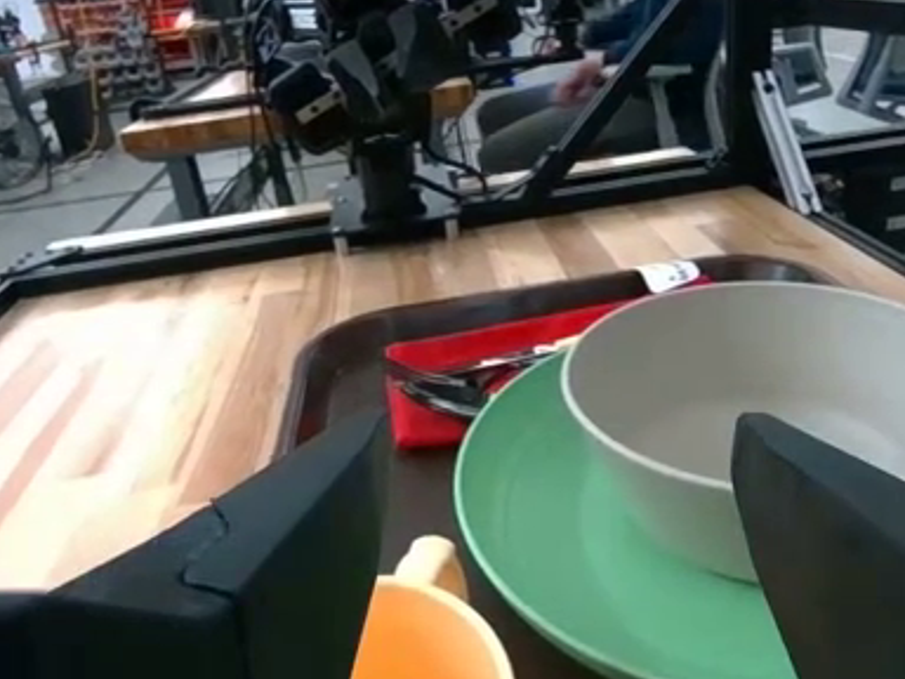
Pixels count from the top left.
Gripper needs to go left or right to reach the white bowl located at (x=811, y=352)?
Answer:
right
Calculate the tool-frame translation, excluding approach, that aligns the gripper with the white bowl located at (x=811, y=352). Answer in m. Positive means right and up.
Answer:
[0.140, -0.088]
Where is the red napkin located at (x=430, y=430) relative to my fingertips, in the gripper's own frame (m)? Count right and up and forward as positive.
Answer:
[-0.052, -0.143, 0.274]
